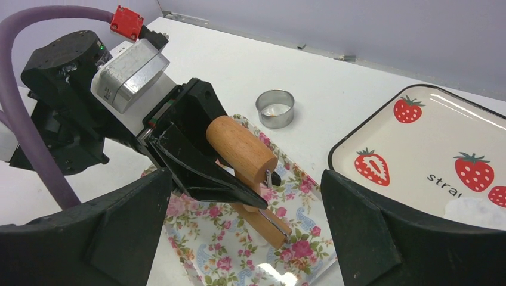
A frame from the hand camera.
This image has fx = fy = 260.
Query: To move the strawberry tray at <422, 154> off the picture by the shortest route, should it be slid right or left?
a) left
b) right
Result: b
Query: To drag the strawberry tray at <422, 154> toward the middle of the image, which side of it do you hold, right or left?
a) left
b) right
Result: a
